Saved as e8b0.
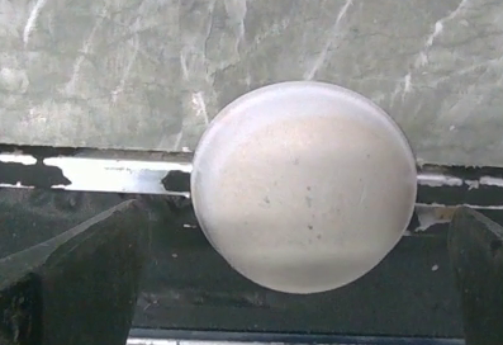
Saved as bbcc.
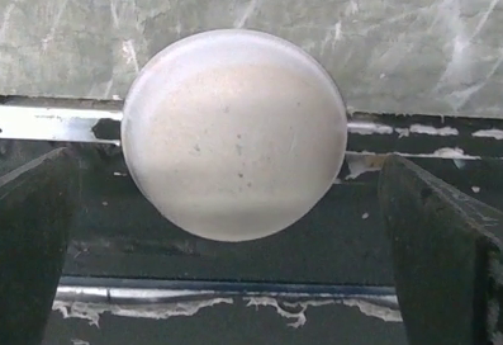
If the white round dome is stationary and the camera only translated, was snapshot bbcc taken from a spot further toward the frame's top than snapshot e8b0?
no
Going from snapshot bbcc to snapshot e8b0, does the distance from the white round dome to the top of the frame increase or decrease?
increase
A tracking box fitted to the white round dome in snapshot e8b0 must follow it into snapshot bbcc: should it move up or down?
up
